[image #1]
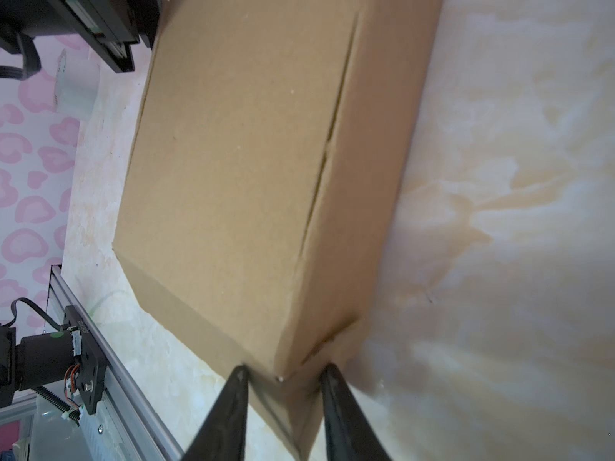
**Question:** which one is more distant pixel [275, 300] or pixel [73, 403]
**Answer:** pixel [73, 403]

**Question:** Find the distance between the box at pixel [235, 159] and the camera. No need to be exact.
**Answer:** 0.10 m

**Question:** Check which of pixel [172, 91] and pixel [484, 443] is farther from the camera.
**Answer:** pixel [172, 91]

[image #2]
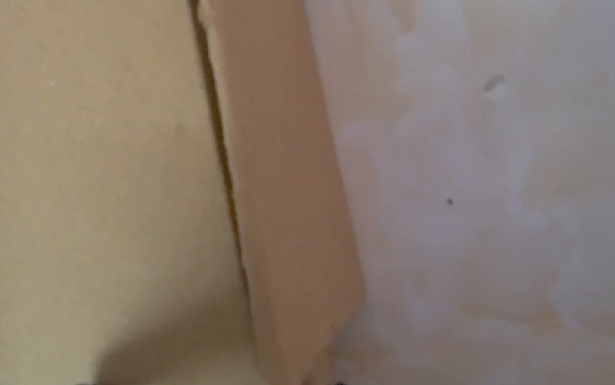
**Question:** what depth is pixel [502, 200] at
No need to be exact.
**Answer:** 0.11 m

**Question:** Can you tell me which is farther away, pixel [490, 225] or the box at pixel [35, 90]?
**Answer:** pixel [490, 225]

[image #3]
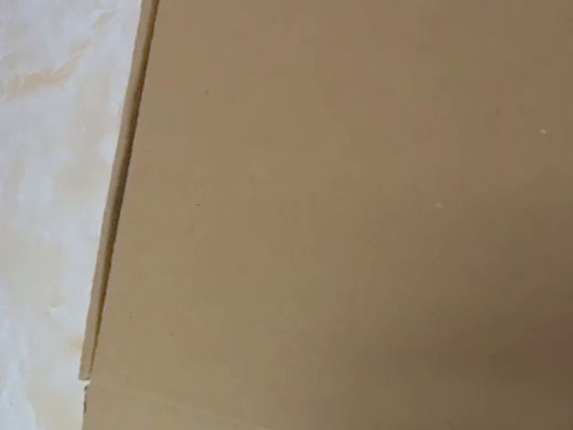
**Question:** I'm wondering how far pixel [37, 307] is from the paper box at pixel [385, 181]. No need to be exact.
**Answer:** 0.20 m

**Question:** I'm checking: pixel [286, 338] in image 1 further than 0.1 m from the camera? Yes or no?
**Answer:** no

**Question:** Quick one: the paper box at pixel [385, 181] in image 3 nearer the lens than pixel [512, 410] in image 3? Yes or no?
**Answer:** no

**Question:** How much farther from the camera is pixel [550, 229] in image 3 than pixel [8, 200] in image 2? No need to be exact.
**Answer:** 0.04 m

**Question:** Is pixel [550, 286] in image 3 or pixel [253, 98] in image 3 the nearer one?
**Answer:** pixel [550, 286] in image 3

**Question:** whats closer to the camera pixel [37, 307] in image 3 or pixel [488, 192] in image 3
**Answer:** pixel [488, 192] in image 3

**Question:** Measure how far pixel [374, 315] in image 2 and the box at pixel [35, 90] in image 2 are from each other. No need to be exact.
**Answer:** 0.09 m

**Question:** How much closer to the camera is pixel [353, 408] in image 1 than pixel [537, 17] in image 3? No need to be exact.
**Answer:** 0.07 m

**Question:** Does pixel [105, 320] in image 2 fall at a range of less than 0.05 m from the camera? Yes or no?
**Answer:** no

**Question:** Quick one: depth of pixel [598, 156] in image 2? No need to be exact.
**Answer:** 0.10 m

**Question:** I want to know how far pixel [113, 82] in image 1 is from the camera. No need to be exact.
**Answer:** 0.37 m

